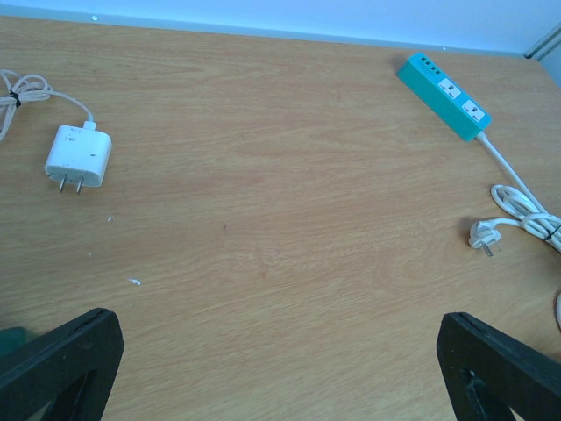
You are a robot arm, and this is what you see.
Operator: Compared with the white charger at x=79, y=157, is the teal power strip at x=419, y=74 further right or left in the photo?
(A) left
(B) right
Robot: B
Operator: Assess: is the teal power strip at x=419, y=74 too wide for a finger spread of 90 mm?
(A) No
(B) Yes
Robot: A
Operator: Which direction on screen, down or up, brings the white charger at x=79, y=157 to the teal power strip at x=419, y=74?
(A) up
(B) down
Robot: A
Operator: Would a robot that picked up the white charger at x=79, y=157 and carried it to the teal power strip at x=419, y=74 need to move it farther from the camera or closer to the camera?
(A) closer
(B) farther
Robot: B
